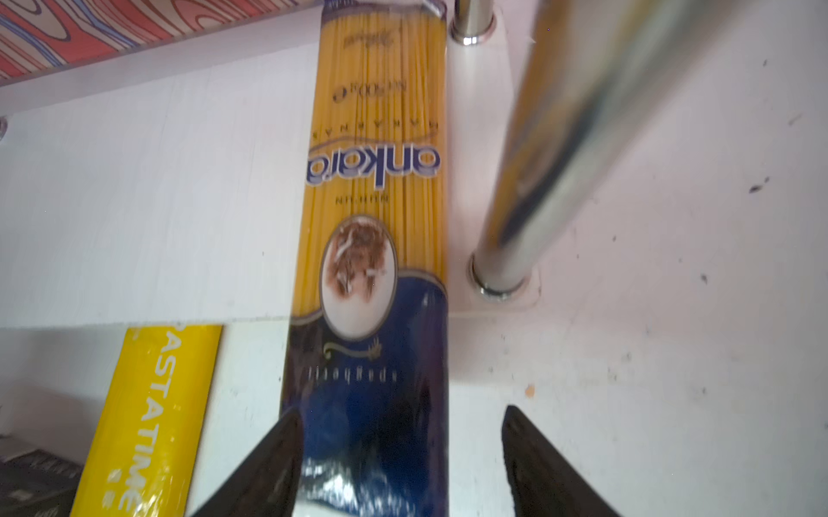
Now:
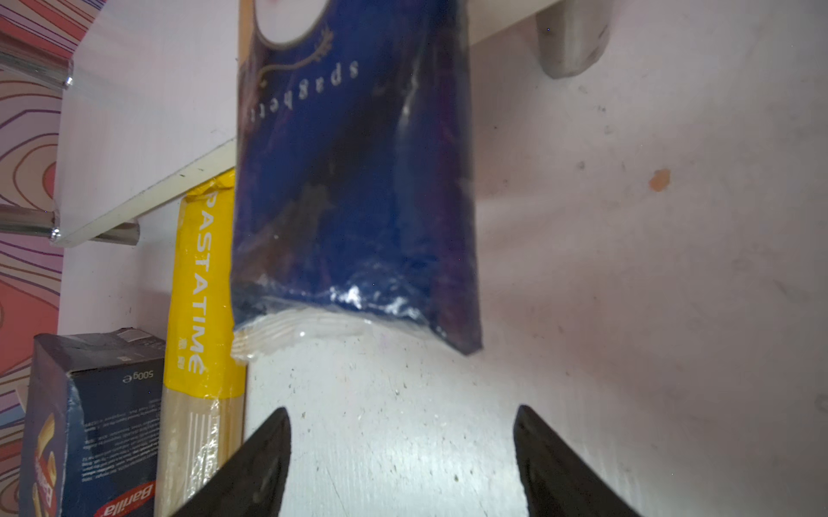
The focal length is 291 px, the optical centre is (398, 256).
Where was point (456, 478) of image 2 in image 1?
out of view
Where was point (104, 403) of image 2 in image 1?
out of view
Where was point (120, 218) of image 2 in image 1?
[57, 330]
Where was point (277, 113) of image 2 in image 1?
[338, 381]
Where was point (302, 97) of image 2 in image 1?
[357, 378]
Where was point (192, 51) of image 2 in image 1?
[210, 219]
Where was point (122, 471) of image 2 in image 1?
out of view
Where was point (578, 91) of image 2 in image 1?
[492, 321]
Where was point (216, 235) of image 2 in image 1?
[181, 362]
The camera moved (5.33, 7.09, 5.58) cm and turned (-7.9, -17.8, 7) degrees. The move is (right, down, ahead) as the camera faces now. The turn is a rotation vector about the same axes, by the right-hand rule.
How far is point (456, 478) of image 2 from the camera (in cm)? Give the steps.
Same point in image 1: out of view, so can't triangulate
Estimated depth ≈ 13.7 cm
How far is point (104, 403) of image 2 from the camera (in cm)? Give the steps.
Same point in image 1: out of view, so can't triangulate
Estimated depth ≈ 21.0 cm
